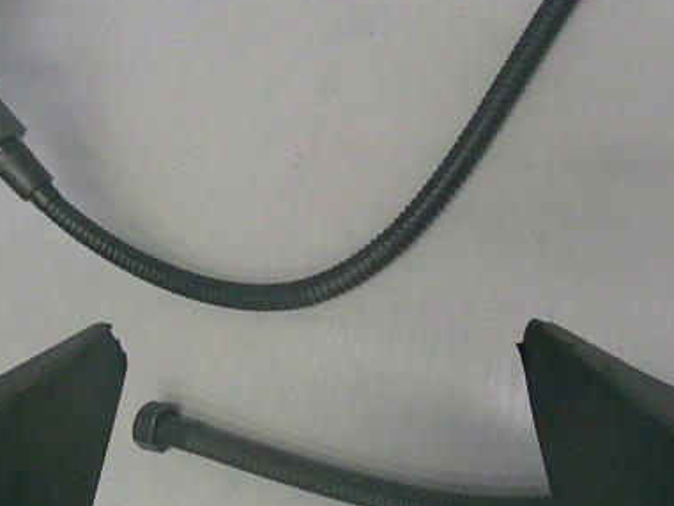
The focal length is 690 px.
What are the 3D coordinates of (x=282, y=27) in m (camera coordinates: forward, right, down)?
(0.378, -0.030, -0.124)

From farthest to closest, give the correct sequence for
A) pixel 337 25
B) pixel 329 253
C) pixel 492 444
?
pixel 337 25
pixel 329 253
pixel 492 444

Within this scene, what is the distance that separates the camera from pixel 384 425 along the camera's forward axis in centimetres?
30.4

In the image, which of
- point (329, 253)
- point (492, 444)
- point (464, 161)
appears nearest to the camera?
point (492, 444)

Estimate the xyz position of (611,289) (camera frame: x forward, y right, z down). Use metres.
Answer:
(0.279, 0.111, 0.015)

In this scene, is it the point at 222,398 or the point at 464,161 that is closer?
the point at 464,161

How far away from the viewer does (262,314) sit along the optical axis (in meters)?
0.342

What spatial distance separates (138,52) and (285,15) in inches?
3.97

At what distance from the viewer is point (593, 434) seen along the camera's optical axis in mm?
110

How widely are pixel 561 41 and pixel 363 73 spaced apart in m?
0.096

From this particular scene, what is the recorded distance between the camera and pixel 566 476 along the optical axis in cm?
12.2

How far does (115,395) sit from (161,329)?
223 mm

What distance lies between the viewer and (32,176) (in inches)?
13.69

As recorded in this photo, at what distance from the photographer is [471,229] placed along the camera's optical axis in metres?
0.308

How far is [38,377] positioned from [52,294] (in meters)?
0.318

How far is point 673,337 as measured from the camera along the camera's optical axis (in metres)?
0.266

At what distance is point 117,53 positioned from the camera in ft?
1.394

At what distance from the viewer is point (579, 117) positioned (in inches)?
11.81

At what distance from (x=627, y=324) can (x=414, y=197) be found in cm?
10.8

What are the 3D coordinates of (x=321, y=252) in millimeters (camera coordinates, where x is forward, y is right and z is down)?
(336, -8, 0)

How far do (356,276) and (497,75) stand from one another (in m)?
0.112

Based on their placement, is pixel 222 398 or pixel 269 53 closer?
pixel 222 398

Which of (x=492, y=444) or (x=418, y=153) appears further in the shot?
(x=418, y=153)
